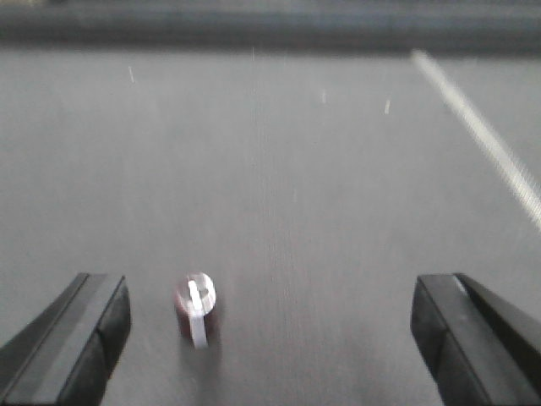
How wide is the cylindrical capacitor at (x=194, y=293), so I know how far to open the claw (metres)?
0.027 m

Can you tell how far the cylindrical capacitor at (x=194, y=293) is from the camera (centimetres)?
30.2 cm

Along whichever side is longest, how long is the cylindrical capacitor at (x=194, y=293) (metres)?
0.052 m

